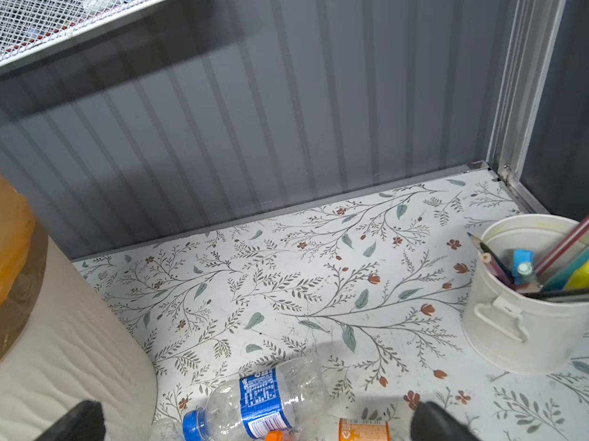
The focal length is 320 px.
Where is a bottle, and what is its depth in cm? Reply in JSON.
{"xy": [257, 404], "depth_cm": 31.1}
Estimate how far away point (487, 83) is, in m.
0.469
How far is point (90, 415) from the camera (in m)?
0.088
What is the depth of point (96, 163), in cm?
57.3
